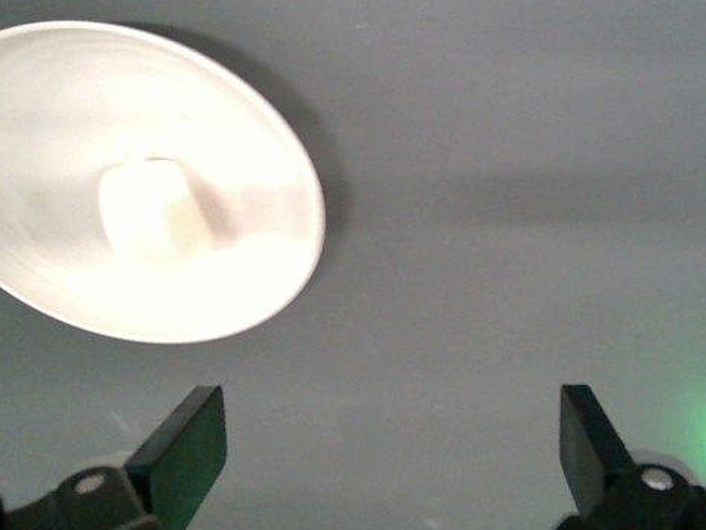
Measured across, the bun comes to 0.049 metres.
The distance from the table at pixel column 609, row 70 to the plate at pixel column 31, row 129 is 0.302 metres.
